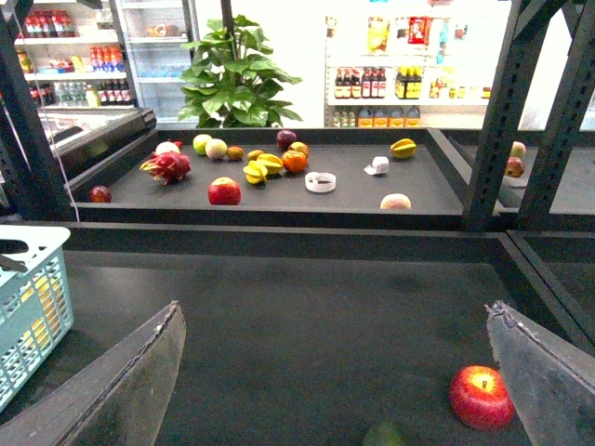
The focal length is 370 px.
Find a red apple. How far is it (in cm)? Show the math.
Pixel: (224, 190)
Opposite edges: (208, 190), (240, 190)
Apparent span = 240 - 208 = 32 px
Actual span ≈ 9.0 cm
Distance from the camera = focal length × actual span / apparent span = 370 × 9.0 / 32 = 104.1 cm
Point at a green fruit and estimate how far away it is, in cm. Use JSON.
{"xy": [376, 432], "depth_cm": 47.4}
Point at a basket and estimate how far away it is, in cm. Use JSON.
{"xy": [35, 308], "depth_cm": 56.8}
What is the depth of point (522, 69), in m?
0.671
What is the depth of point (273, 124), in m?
2.399
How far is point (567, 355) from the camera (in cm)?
7.5
